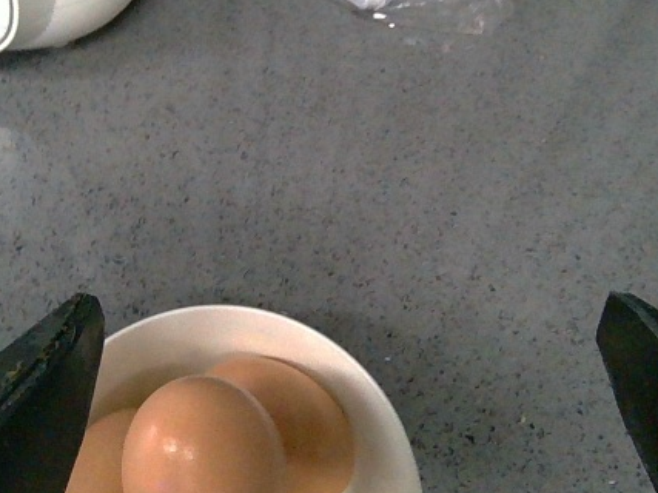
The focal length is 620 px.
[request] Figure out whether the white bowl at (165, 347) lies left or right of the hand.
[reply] Left.
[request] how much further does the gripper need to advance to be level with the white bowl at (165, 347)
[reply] ~7.1 cm.
